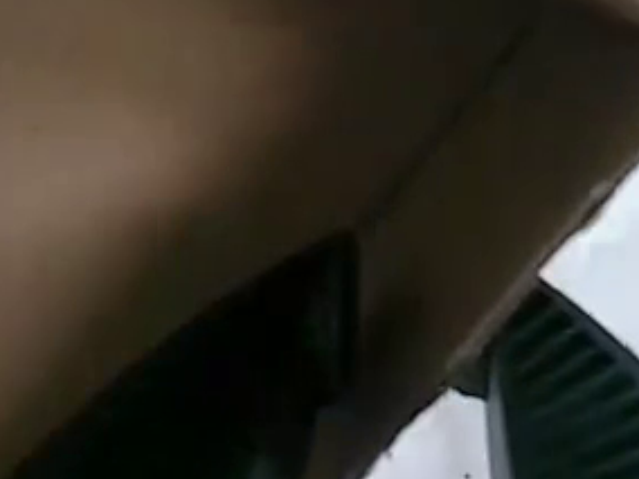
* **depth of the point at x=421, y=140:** 140 millimeters
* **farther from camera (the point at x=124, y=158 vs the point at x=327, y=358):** the point at x=124, y=158
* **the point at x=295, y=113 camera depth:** 140 millimeters
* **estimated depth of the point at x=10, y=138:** 143 millimeters
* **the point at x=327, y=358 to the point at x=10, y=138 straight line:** 55 millimeters
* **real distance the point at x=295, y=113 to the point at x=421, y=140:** 18 millimeters
